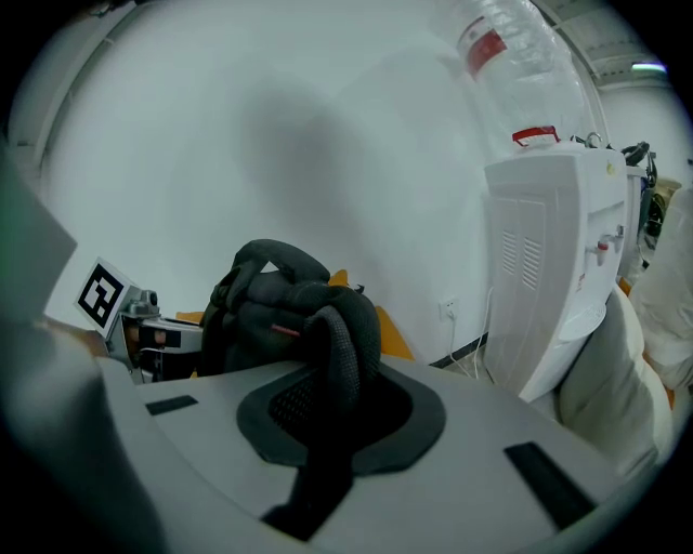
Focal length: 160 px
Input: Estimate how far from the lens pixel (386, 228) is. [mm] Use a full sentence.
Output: Seen from the camera, pixel (386, 228) lies at a depth of 423 mm.
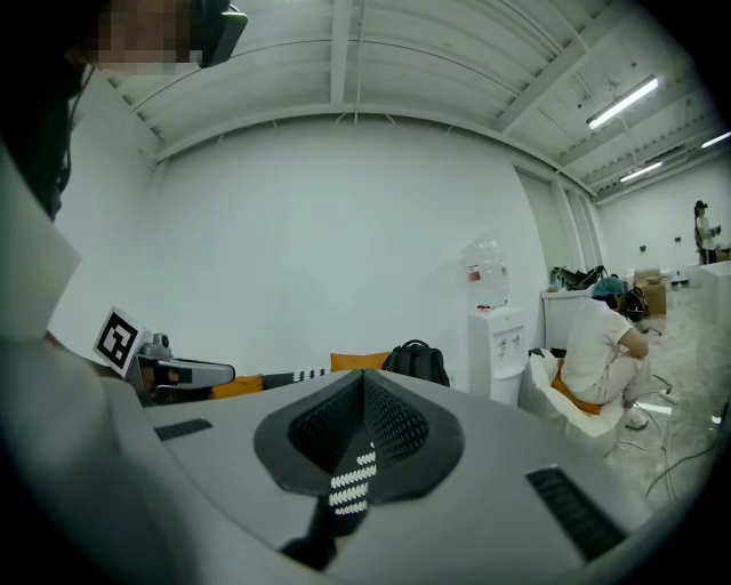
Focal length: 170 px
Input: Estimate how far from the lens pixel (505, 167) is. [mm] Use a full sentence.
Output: Seen from the camera, pixel (505, 167) lies at a depth of 1556 mm.
